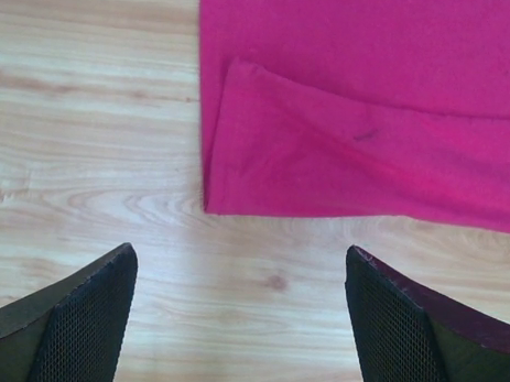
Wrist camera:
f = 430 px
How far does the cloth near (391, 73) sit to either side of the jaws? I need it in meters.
0.115 right
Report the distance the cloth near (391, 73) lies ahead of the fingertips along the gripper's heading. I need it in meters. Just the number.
0.211
